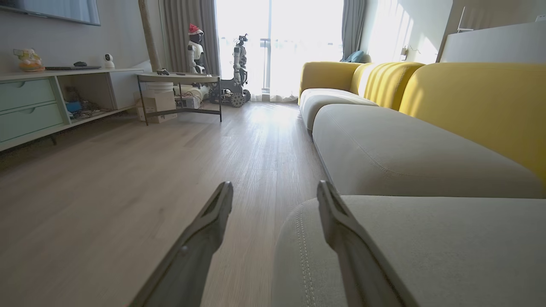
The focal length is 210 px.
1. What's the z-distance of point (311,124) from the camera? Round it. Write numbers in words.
Six feet
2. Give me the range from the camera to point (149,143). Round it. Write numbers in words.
Five feet
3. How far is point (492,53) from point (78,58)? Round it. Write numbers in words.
Ten feet
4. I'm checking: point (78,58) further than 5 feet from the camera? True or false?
True
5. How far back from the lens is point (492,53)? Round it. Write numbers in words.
Four feet
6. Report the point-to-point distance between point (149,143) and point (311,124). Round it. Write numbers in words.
Four feet
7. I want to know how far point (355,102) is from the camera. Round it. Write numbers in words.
Five feet
